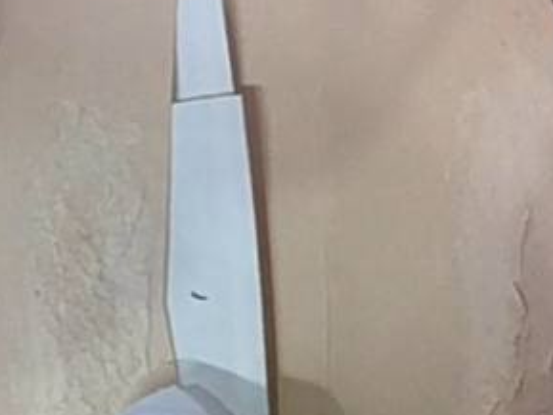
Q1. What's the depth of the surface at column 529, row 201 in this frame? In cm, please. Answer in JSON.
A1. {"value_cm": 11}

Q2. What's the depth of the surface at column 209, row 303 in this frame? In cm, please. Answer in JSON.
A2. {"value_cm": 11}

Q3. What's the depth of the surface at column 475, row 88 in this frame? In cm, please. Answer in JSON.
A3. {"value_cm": 11}

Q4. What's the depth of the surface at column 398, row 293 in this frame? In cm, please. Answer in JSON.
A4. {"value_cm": 11}

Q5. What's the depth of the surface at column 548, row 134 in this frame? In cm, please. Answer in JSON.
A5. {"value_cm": 11}

